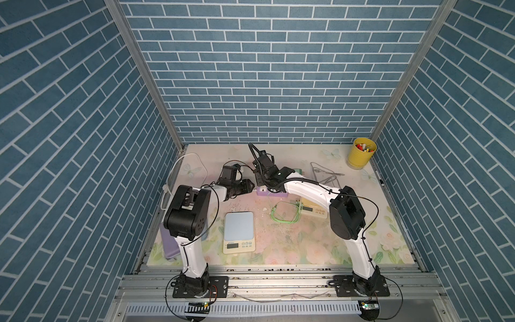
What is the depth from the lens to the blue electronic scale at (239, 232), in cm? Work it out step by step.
Real span ≈ 13.2 cm
Opposite edges: (224, 232), (254, 232)
Span in the image = 254 − 224 = 30 px
Focal length ≈ 200 px
Distance from the camera = focal length × real span / span in the image = 200 × 13.2 / 30 = 88.0 cm
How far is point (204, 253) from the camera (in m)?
0.833
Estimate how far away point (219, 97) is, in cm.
101.1
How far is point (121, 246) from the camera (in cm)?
76.7
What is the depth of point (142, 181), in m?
0.897
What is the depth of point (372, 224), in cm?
56.8
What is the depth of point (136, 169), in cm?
85.4
